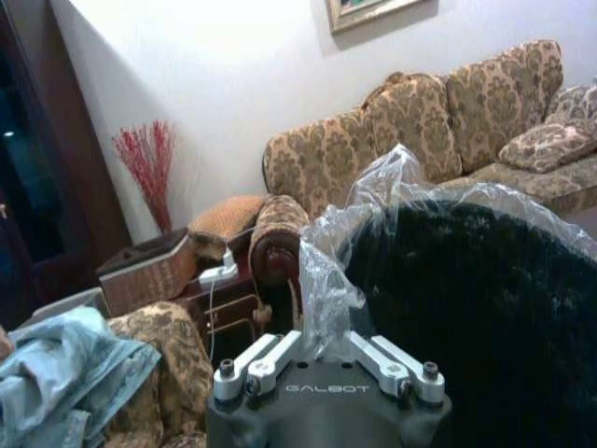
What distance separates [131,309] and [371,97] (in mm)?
1871

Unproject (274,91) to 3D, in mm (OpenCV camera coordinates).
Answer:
(-204, -758, 2262)

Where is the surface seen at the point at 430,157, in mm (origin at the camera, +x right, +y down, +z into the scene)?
(869, -350, 2043)

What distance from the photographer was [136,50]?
7.072 ft

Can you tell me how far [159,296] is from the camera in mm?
1654

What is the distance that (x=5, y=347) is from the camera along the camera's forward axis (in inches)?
36.89

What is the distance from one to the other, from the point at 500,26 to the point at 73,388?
295.8 centimetres

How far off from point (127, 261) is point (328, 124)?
1.388 metres

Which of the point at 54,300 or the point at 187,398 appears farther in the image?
the point at 54,300

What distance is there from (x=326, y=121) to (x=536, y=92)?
140.8 cm

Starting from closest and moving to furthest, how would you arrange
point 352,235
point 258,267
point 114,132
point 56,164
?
point 352,235
point 258,267
point 56,164
point 114,132

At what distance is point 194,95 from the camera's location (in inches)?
87.90

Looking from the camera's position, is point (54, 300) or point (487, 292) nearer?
point (487, 292)

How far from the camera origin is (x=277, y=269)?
5.026 feet

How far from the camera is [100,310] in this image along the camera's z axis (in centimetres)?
171.2

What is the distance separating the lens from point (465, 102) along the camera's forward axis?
2035 mm

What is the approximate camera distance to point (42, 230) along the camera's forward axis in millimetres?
1955

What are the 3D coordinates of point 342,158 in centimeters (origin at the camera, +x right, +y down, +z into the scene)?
(27.6, -34.6, 205.3)

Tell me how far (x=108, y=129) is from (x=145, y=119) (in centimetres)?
27.6

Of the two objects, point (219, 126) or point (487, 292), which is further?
point (219, 126)

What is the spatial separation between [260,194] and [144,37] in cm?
116.9

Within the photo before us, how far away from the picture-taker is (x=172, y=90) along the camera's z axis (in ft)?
7.270

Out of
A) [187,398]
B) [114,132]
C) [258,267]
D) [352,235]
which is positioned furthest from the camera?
[114,132]
